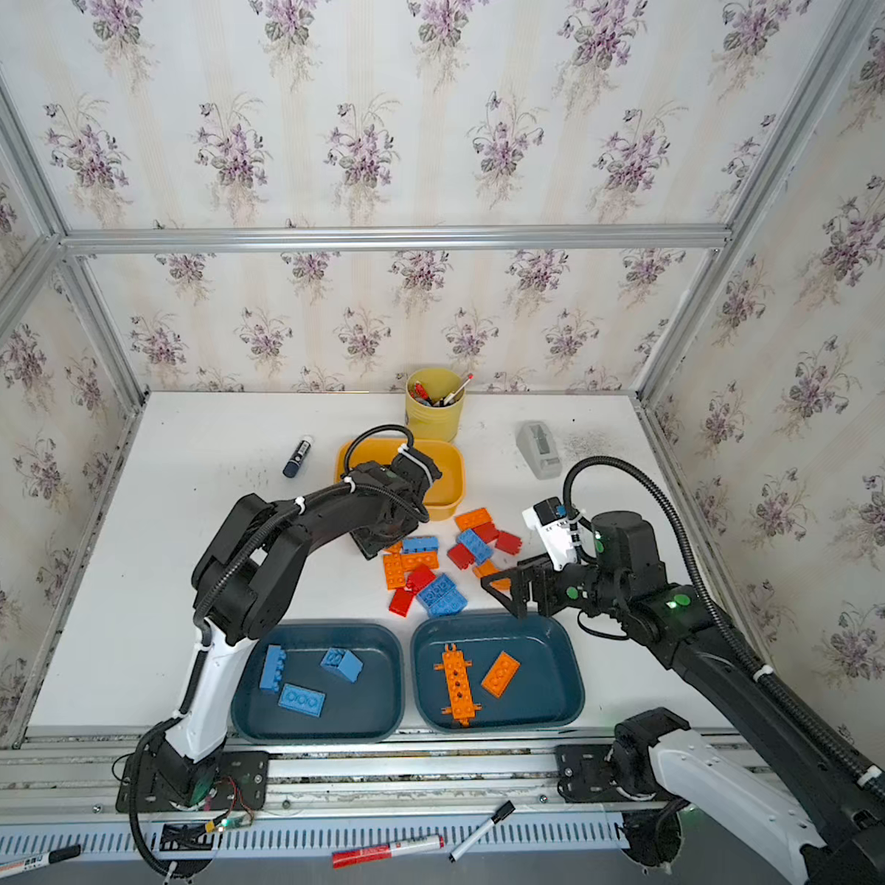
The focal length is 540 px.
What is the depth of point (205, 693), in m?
0.59
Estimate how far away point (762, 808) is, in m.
0.51
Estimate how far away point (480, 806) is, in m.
0.73
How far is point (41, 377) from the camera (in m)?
0.94
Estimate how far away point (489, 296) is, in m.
1.11
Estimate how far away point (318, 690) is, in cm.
81.4
